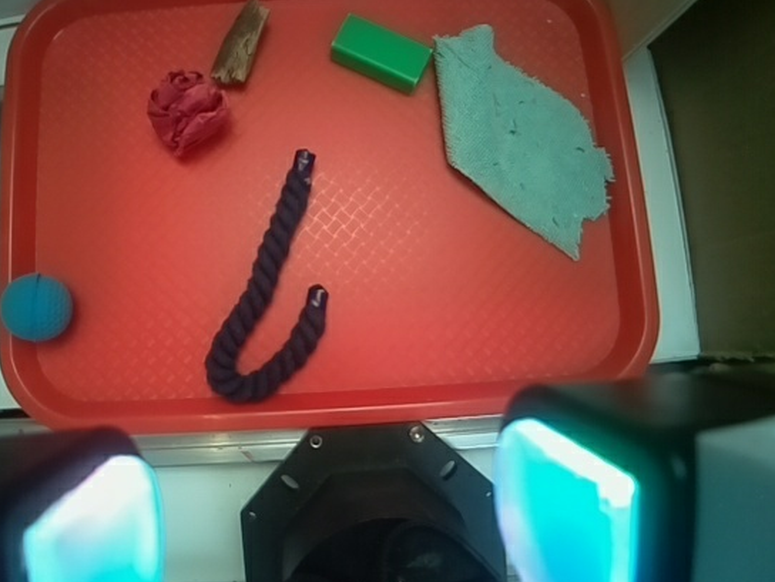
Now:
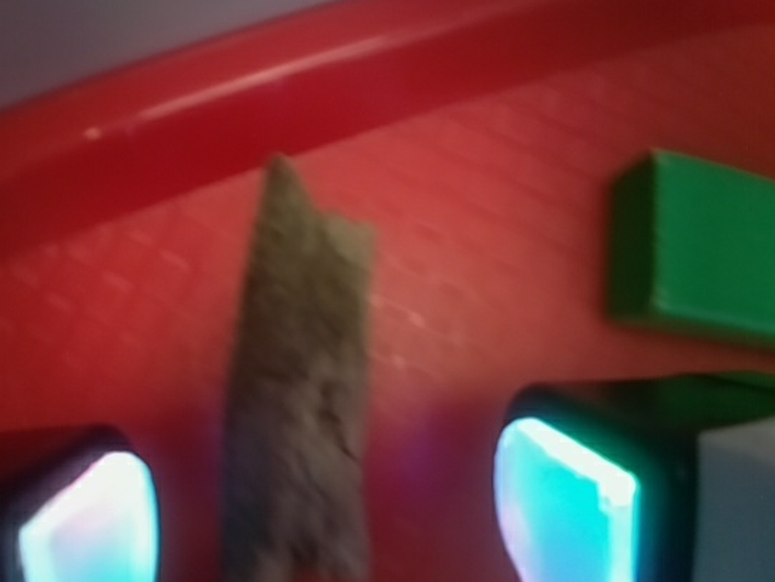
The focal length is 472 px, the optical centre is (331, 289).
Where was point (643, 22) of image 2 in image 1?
out of view
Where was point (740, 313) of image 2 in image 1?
[358, 54]
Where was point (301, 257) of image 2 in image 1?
[251, 12]
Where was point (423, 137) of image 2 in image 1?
[299, 0]
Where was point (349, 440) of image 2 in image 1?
[248, 50]
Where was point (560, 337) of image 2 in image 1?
[317, 58]
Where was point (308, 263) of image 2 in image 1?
[252, 13]
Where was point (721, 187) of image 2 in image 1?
[367, 24]
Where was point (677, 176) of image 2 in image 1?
[354, 18]
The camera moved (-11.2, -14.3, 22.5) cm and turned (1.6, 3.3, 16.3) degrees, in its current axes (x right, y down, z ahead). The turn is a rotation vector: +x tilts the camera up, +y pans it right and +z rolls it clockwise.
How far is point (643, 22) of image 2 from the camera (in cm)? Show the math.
In image 1: out of view, so can't triangulate
Depth: about 9.3 cm
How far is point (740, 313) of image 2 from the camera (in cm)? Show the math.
In image 1: (358, 54)
Lens distortion: too large to triangulate
Depth: about 7.5 cm
